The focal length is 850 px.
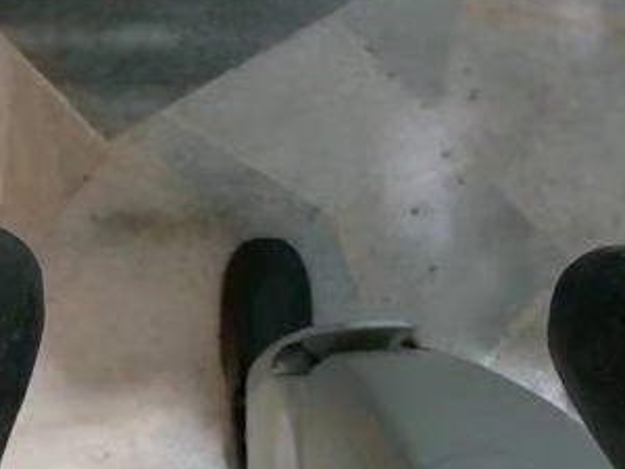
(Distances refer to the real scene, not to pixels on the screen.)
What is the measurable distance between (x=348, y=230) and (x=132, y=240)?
0.166 meters

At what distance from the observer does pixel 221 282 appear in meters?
0.648

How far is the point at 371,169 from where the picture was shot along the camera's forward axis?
2.168 ft

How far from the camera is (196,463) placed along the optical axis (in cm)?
64.4

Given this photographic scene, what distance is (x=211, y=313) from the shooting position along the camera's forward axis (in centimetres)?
64.7

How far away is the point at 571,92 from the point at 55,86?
0.399 m

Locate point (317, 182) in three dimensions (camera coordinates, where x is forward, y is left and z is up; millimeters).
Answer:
(656, -4, 40)

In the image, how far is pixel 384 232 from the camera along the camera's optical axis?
0.663 meters

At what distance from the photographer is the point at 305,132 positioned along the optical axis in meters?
0.654

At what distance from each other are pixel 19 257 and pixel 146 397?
56.5 cm

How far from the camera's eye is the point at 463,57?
668 mm

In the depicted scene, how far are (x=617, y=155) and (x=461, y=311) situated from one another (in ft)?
0.569

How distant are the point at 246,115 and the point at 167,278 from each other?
0.138 m

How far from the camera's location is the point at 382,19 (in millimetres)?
660

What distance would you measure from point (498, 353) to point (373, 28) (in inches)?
10.58

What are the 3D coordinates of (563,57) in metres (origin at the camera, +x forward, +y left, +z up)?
(0.677, -0.195, 0.139)

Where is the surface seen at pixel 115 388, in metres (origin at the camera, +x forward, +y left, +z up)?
(0.639, 0.149, -0.116)

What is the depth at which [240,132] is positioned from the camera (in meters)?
0.648
